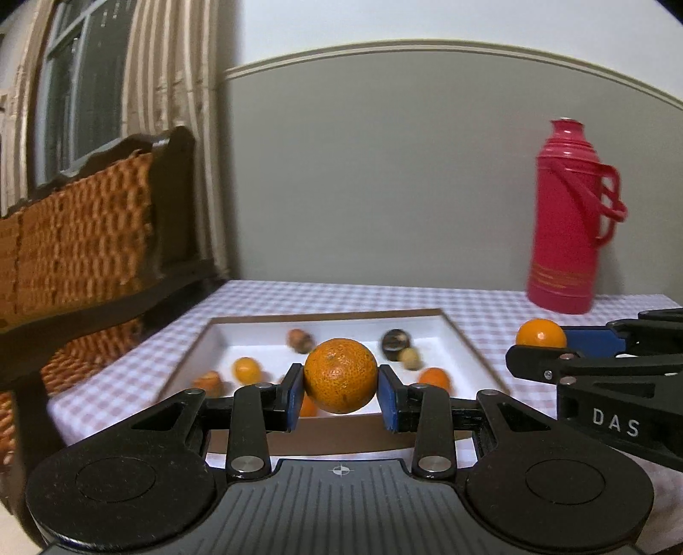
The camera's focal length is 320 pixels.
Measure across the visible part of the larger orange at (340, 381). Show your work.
Physical span ≈ 3.6 cm
Opposite edges: (340, 338), (340, 413)
Span in the image = 413 − 338 = 75 px
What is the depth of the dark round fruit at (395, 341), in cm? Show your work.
Physical span ≈ 4.0 cm
Opposite edges: (384, 355), (405, 331)
Span in the image = √((405 − 384)² + (355 − 331)²) = 32 px
Depth = focal length × physical span ÷ span in the image = 320 × 4.0 ÷ 32 = 40.0 cm
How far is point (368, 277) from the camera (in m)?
0.733
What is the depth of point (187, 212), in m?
0.688
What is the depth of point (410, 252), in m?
0.692
